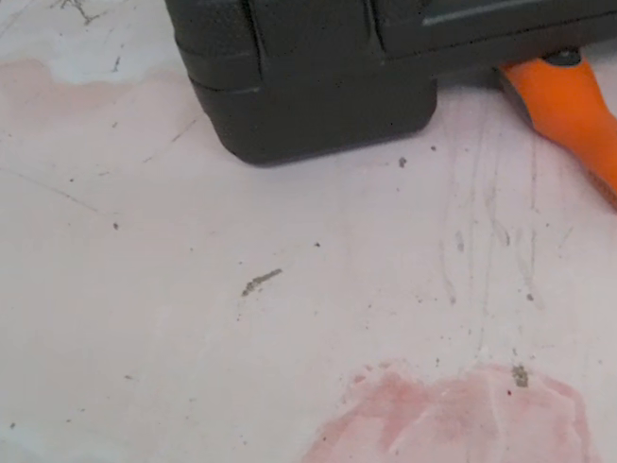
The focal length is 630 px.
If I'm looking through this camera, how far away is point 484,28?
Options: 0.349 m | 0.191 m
0.191 m
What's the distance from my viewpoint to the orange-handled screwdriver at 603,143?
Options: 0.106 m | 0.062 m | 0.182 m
0.182 m
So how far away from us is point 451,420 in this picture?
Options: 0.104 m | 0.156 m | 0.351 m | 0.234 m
0.156 m
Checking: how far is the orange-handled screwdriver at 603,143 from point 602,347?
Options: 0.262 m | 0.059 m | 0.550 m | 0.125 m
0.059 m
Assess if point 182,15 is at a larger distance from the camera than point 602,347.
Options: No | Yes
Yes
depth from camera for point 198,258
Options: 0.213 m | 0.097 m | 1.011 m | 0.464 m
0.213 m
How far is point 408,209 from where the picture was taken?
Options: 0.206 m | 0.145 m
0.206 m
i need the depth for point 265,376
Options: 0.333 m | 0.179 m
0.179 m
